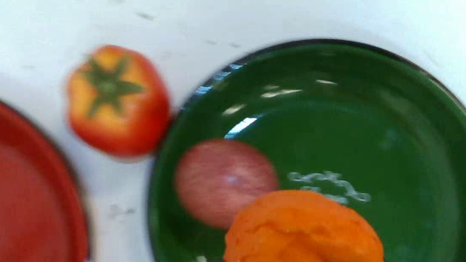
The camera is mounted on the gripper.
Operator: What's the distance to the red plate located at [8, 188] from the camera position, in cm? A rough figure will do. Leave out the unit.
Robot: 39
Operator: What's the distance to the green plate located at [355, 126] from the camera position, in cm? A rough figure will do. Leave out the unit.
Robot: 36
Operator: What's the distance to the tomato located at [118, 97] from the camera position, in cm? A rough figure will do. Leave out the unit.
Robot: 33
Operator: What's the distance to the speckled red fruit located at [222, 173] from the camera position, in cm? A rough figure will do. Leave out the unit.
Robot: 31
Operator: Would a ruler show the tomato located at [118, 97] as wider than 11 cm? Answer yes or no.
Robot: No
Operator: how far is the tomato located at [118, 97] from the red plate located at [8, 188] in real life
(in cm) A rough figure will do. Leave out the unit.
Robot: 13
